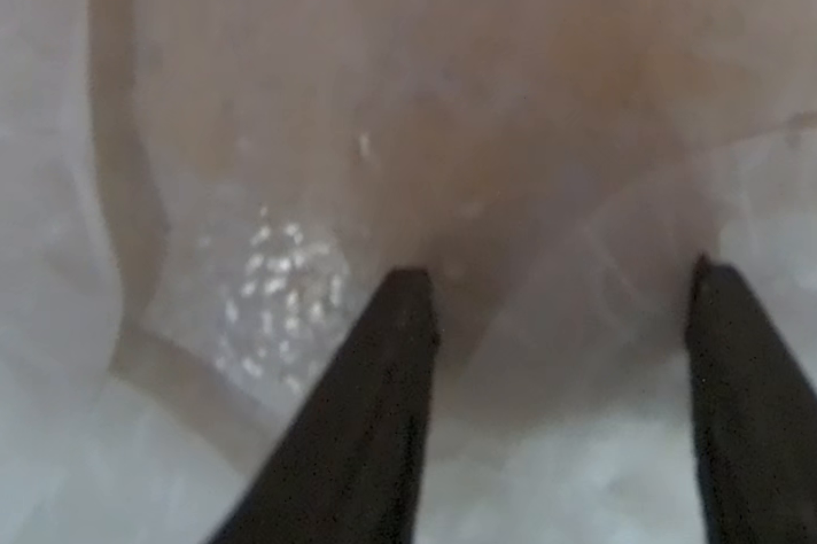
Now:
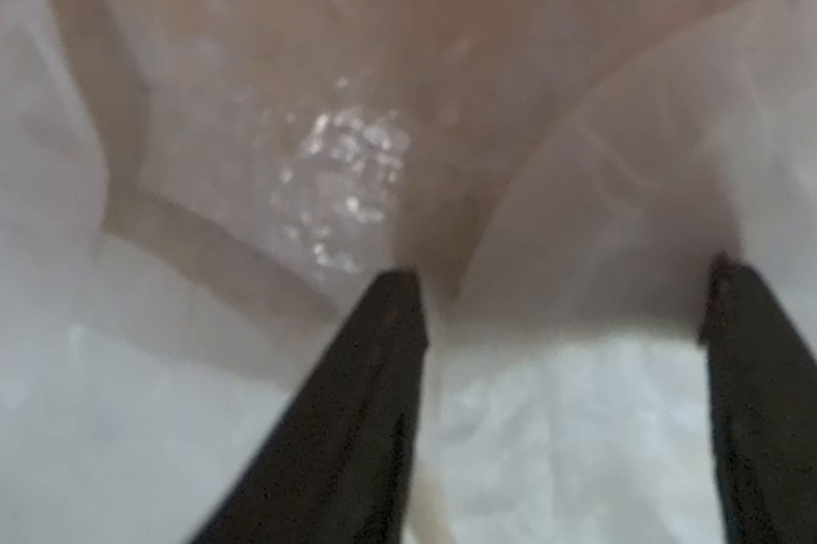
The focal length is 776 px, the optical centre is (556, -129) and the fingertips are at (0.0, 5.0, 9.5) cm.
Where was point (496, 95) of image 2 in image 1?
[504, 251]
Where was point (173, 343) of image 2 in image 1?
[158, 493]
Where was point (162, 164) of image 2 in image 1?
[168, 304]
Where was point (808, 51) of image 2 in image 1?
[801, 190]
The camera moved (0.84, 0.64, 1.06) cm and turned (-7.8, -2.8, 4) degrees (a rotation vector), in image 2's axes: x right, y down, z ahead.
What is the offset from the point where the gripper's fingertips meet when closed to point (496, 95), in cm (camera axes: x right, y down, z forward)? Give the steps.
Same point in image 1: (504, 251)
Lens distortion: small
Corrected for the turn = (504, 251) rotated by (7.8, 2.8, -4) degrees = (565, 128)
Shift in x = 565 - 496 = 69 px
Pixels from centre = 565 - 556 = 9 px
Depth = (focal length * move right - pixels from centre * move ahead) / shift = (776 * 0.84 - 9 * 1.06) / 69 = (651.84 - 9.54) / 69 = 642.3 / 69 = 9.3 cm
Right of the camera: about -0.7 cm
Down from the camera: about 2.5 cm
Offset = (right, down, depth) - fingertips = (-0.7, 2.5, 9.3) - (0.0, 5.0, 9.5) = (-0.7, -2.5, -0.2) cm
Between the fingers? no
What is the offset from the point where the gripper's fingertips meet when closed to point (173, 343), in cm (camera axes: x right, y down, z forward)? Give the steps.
Same point in image 1: (158, 493)
Lens distortion: small
Corrected for the turn = (158, 493) rotated by (7.8, 2.8, -4) degrees = (274, 346)
Shift in x = 274 - 173 = 101 px
Pixels from centre = 274 - 556 = -282 px
Depth = (focal length * move right - pixels from centre * move ahead) / shift = (776 * 0.84 - (-282) * 1.06) / 101 = (651.84 - (-298.92)) / 101 = 950.76 / 101 = 9.4 cm
Right of the camera: about -4.7 cm
Down from the camera: about 5.4 cm
Offset = (right, down, depth) - fingertips = (-4.7, 5.4, 9.4) - (0.0, 5.0, 9.5) = (-4.7, 0.4, -0.1) cm
Between the fingers? maybe
